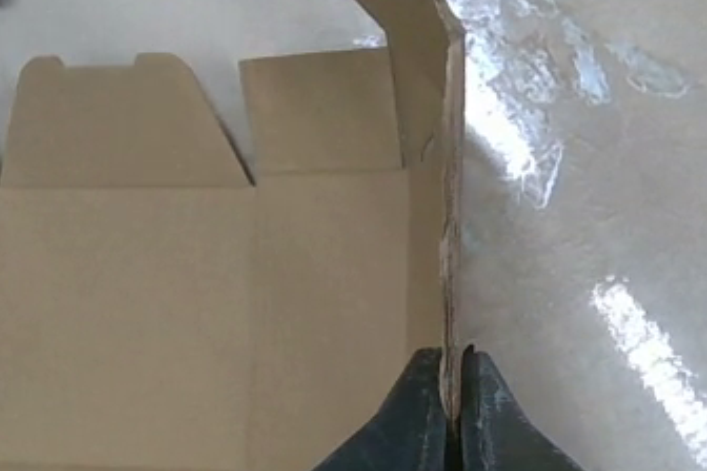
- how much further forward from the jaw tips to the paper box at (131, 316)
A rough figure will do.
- around 4 inches
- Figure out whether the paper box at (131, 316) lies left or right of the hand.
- left
